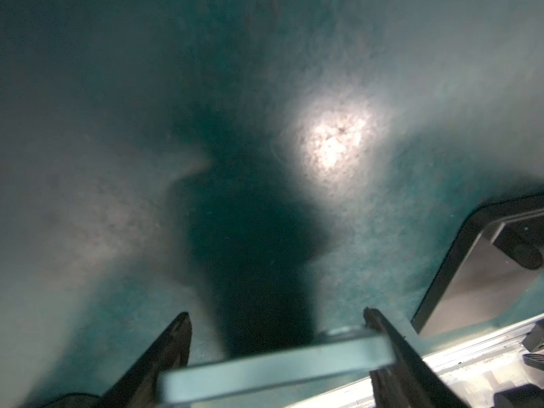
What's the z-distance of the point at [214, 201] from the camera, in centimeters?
8 centimeters

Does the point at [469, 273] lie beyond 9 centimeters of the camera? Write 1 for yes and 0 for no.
1

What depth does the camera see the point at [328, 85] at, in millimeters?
65 millimeters

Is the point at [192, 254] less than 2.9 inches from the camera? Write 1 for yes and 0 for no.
0

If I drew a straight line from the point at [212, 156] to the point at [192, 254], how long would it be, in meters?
0.04 meters

